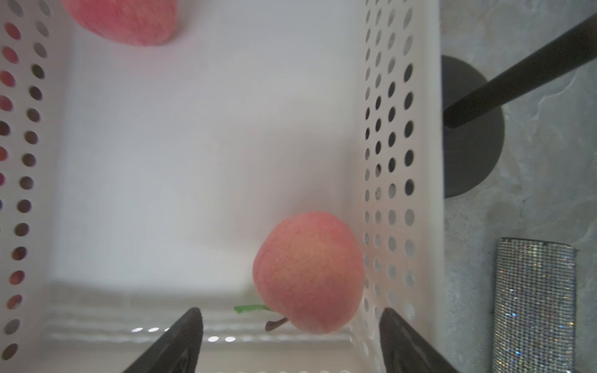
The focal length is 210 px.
The camera is separated from the silver microphone @ [534, 307] by 15.0 cm.
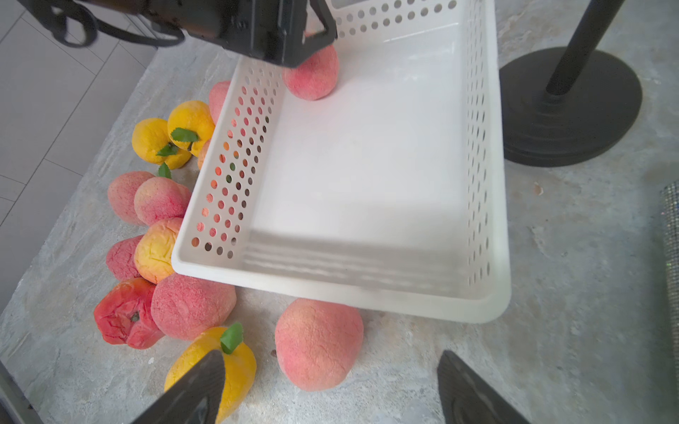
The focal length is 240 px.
The camera is separated from the yellow leafed peach @ [240, 370] by 21.0 cm.
